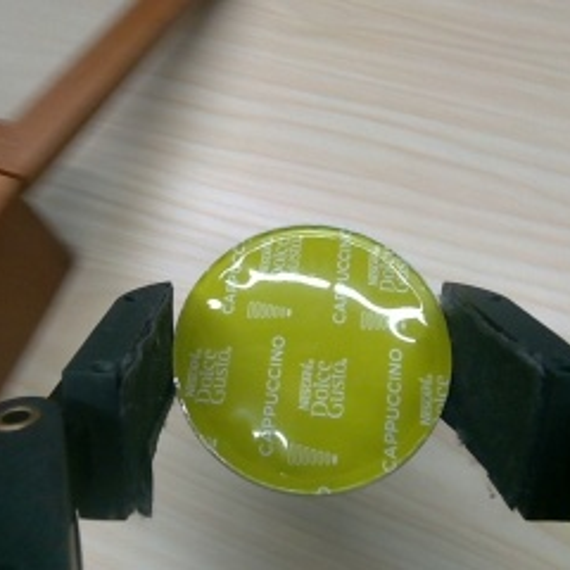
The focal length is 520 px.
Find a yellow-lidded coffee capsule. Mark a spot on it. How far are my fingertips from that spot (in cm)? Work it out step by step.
Where the fingertips would meet: at (301, 314), depth ≈ 11.2 cm
Yellow-lidded coffee capsule: at (312, 343), depth ≈ 8.9 cm
Forward = object depth - fingertip depth = 8.9 - 11.2 = -2.3 cm
Right of the fingertips ≈ 0.0 cm
Down from the fingertips ≈ 0.4 cm
Distance = √(forward² + right² + down²) = √((-2.3)² + 0.0² + 0.4²) = 2.3 cm
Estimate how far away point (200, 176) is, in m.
0.20
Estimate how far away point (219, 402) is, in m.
0.09
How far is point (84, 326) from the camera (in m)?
0.18
